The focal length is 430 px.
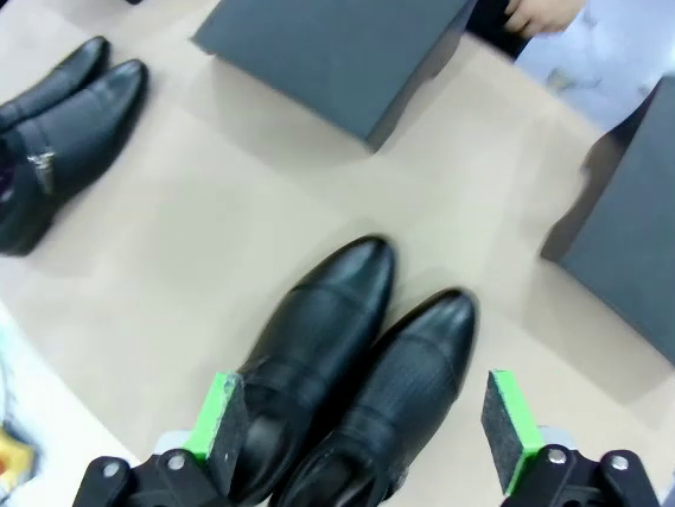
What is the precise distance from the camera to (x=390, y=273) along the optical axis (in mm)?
362

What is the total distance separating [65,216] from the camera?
419 mm

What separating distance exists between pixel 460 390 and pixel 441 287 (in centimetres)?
9.5

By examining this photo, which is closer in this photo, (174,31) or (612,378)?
(612,378)

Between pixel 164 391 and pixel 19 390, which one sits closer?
pixel 164 391

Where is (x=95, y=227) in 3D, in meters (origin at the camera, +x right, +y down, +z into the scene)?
(-0.262, -0.030, 0.415)

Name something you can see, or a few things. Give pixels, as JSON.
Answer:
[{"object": "person", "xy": [551, 4]}]

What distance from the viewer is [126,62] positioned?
40.8 cm

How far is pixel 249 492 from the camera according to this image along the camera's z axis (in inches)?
10.93

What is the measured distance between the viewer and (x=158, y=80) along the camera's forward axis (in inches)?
17.46

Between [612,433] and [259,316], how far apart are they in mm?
379

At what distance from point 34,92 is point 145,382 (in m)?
0.346

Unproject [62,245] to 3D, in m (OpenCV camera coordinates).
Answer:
(-0.308, -0.012, 0.413)

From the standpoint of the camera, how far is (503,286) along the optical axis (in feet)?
1.268

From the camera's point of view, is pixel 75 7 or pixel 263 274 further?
pixel 75 7

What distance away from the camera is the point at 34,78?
0.460m

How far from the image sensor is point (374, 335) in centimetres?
35.1

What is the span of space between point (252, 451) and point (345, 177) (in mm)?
261
